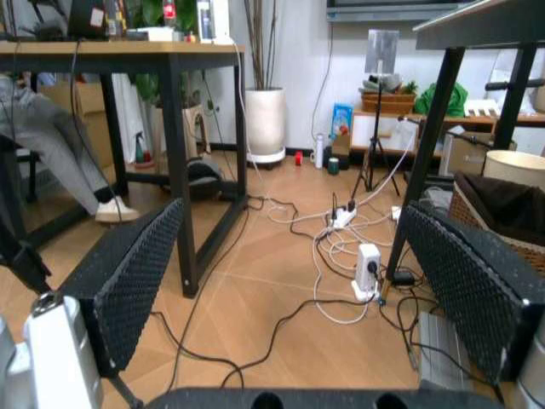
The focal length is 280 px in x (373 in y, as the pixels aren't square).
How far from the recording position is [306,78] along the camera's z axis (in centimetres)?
246.3

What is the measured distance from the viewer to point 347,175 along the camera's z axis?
2.213 m

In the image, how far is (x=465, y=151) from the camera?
1.831 metres

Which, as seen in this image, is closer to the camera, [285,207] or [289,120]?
[285,207]

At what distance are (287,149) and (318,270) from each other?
1533mm

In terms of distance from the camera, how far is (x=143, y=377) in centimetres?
84.7

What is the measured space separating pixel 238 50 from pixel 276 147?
0.924 meters

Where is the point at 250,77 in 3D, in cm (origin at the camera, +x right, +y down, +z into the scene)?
(-19.0, -89.3, 257.1)

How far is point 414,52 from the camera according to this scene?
2.201 meters

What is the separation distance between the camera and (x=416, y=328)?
98.7cm

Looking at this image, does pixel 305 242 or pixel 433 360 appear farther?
pixel 305 242

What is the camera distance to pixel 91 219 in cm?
162.2

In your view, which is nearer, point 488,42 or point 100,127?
point 488,42

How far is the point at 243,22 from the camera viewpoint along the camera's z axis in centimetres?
244.7

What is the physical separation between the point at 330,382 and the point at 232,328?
36.8 cm

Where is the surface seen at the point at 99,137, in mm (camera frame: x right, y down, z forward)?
(-1484, -432, 2357)

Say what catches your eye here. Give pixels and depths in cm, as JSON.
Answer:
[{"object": "small tripod", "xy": [375, 145], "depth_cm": 190.2}, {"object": "slim black table leg", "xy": [426, 162], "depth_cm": 84.9}, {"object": "white power strip", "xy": [369, 260], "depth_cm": 106.9}, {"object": "wooden floor", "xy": [255, 281], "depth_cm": 120.4}, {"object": "tall white planter", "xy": [265, 123], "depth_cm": 219.6}, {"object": "wooden desk", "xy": [120, 50], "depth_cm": 88.2}]

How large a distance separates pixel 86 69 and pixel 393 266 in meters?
1.222
